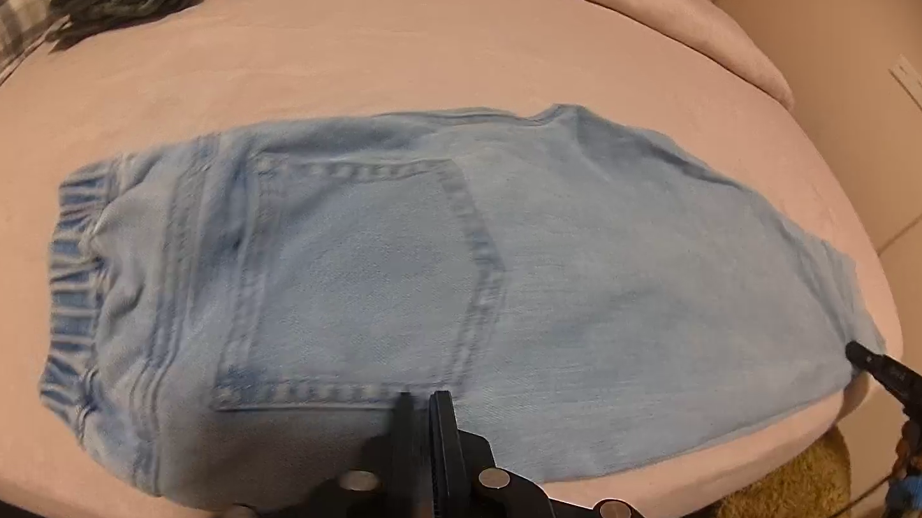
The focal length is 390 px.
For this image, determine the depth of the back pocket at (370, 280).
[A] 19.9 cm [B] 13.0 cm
B

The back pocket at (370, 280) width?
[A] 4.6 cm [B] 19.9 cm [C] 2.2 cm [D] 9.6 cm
D

